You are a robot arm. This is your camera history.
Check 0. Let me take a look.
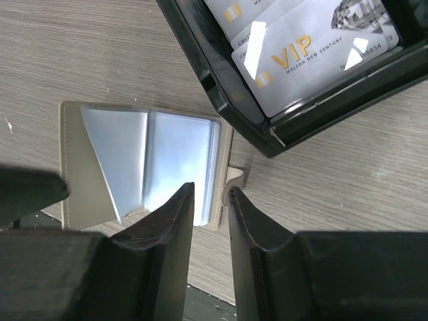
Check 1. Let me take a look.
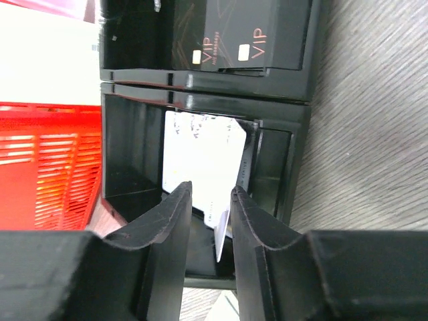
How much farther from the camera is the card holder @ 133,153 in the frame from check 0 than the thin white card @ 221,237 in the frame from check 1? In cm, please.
5.8 cm
